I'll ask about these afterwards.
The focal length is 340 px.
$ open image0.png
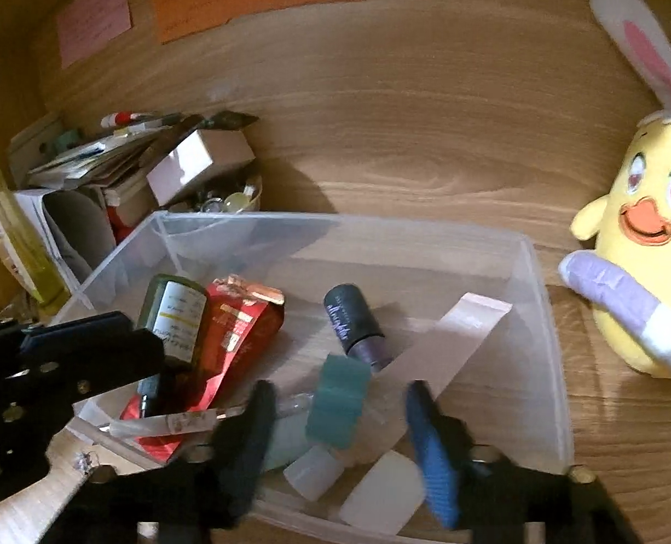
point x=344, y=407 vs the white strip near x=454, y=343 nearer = point x=344, y=407
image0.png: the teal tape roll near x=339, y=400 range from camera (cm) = 13.6
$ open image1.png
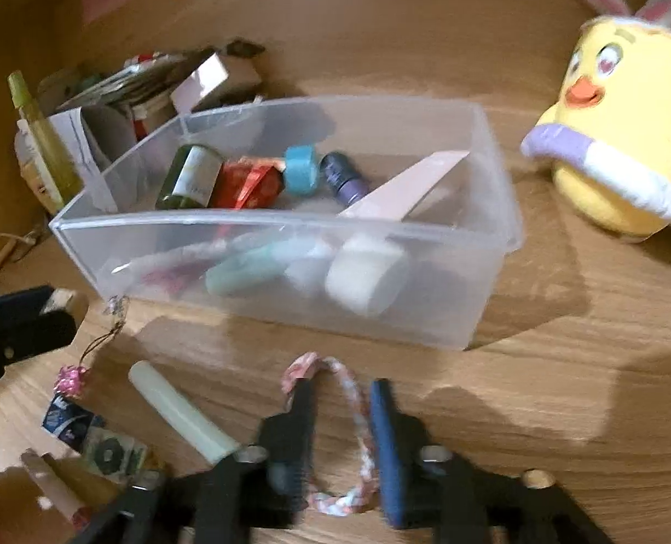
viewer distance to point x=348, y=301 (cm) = 15.1
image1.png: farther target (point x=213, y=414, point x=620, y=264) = point x=620, y=264
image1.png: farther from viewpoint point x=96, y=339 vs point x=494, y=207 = point x=96, y=339
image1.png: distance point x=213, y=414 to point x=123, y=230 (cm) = 10.5
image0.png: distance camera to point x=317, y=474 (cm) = 13.8
